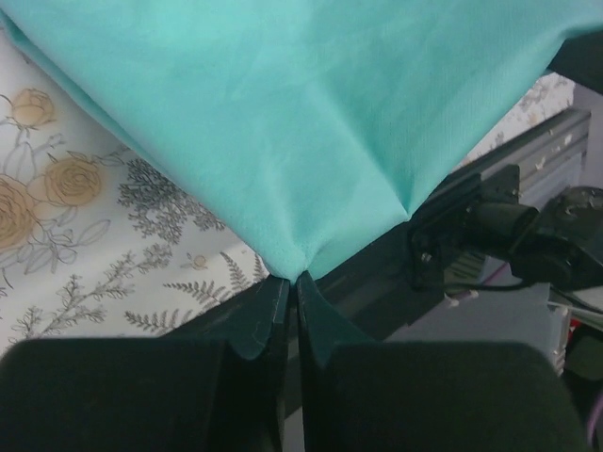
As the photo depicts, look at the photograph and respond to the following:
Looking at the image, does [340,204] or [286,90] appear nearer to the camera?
[340,204]

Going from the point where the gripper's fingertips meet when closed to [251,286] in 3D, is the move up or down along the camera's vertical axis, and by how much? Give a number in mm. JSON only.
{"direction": "down", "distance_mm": 25}

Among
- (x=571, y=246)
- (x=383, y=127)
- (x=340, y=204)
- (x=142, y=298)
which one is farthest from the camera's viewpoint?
(x=571, y=246)

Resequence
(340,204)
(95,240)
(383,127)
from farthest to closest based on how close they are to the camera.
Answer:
(95,240) > (383,127) > (340,204)

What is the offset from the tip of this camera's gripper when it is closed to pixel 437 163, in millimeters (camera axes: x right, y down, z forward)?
(69, -49, 24)

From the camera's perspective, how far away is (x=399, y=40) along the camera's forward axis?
0.635 ft

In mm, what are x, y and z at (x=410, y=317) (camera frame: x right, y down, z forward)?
(130, 98, 411)

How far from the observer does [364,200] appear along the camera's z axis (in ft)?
0.540

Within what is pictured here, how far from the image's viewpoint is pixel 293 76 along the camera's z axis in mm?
191

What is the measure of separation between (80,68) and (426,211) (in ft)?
1.037

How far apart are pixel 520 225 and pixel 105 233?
1.172 feet

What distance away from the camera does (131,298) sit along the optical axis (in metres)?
0.232

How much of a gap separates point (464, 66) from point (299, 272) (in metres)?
0.130

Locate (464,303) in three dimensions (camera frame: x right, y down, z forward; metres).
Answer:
(0.221, 0.096, 0.475)

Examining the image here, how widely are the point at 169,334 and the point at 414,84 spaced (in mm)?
217

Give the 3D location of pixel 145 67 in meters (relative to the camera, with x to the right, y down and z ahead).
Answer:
(-0.067, -0.073, 0.166)

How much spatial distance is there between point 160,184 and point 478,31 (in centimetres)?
18.9

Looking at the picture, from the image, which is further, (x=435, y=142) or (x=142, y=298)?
(x=142, y=298)

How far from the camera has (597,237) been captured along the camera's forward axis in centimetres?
30.0

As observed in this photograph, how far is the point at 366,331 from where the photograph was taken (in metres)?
0.372

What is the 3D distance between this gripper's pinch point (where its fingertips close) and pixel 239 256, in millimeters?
125

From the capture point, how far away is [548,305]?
65.0cm

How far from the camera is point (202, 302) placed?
26.1cm

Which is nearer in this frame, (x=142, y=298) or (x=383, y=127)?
(x=383, y=127)

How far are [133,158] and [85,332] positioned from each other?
0.358 feet

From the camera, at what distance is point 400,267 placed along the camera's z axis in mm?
377

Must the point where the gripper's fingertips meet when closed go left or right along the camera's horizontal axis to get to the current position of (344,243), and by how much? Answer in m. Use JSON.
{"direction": "right", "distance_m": 0.022}
